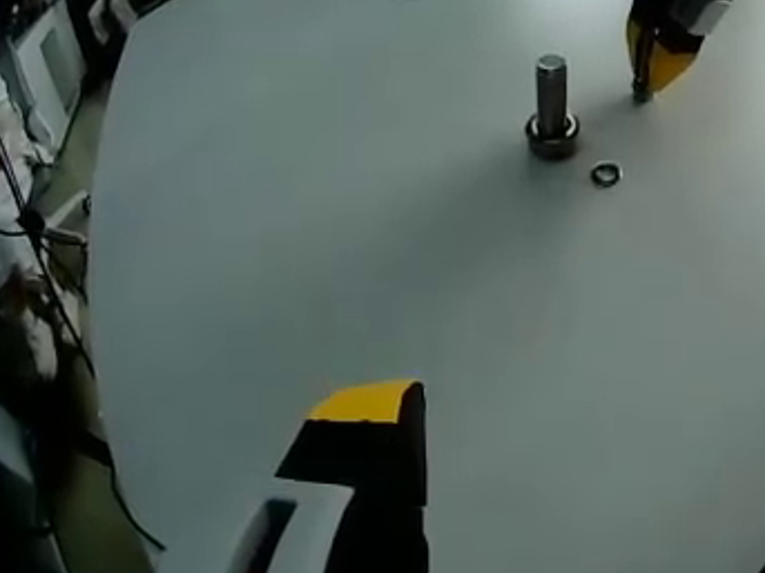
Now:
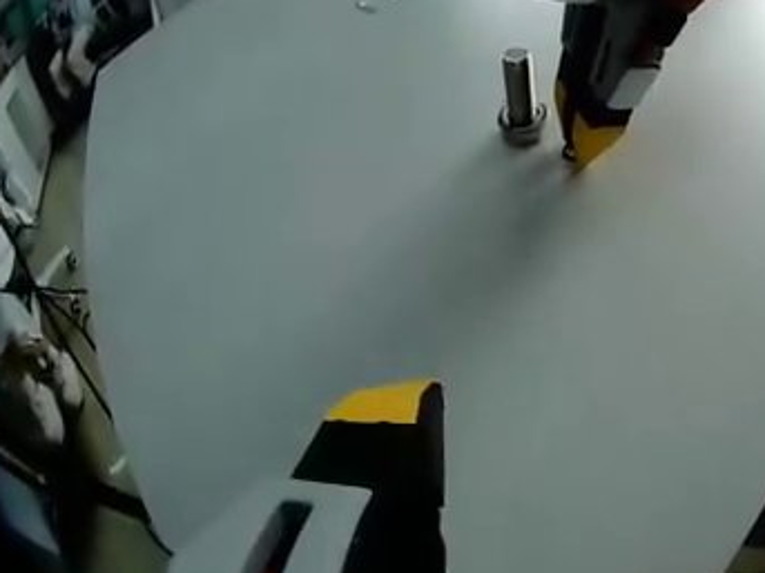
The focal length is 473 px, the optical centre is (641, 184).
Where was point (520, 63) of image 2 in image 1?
[556, 71]
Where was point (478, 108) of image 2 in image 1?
[507, 108]
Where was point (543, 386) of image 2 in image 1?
[539, 405]
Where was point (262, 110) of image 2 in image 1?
[290, 82]
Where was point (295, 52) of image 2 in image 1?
[332, 28]
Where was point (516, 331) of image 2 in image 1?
[519, 343]
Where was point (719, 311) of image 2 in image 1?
[733, 347]
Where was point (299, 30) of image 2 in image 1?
[339, 6]
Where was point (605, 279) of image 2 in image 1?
[618, 301]
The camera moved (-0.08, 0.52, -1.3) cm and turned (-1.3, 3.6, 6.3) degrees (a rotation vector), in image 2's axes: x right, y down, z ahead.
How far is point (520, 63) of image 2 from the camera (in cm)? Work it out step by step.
Same point in image 1: (556, 71)
Lens distortion: small
Without the rotation = (556, 71) rotated by (1.3, -3.6, -6.3) degrees = (512, 70)
Parallax in x = 512 - 520 = -8 px, too small to triangulate
Depth ≈ 28.5 cm
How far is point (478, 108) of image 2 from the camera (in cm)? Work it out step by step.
Same point in image 1: (507, 108)
Lens distortion: too large to triangulate
Depth ≈ 35.3 cm
